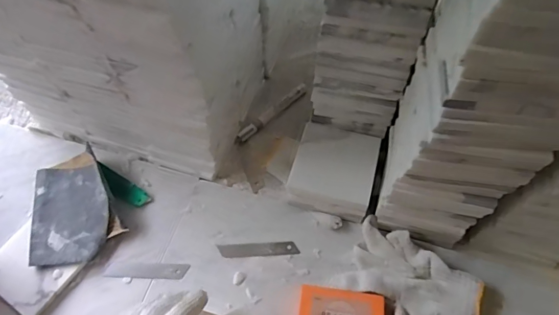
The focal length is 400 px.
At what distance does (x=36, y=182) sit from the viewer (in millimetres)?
554

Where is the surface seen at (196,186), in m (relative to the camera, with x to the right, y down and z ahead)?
(-0.116, 0.041, 0.561)

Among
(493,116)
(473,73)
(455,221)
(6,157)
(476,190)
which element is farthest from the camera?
(6,157)

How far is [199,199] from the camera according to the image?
1.809 ft

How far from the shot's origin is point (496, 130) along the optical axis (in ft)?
0.986

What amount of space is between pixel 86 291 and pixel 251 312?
0.204 m

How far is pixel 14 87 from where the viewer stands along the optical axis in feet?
1.805

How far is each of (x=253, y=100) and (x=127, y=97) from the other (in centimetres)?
21.3

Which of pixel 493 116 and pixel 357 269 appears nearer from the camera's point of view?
pixel 493 116

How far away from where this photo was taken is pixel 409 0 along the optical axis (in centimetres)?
36.8

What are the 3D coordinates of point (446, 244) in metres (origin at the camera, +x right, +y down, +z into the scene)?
(0.214, 0.112, 0.513)

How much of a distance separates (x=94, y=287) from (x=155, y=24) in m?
0.331

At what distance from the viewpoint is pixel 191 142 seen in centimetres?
51.4

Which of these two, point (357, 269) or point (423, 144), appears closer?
point (423, 144)

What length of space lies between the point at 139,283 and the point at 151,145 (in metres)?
0.184

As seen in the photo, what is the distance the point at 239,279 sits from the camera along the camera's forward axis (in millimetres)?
494

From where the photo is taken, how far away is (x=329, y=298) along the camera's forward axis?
1.484 ft

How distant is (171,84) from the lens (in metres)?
0.420

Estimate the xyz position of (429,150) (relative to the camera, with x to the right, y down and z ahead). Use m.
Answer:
(0.125, -0.006, 0.333)

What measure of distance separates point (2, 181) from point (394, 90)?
1.793 ft

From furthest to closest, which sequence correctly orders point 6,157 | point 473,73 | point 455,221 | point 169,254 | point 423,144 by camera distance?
point 6,157
point 169,254
point 455,221
point 423,144
point 473,73

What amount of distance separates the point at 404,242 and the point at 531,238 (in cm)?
14.1

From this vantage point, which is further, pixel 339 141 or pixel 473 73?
pixel 339 141
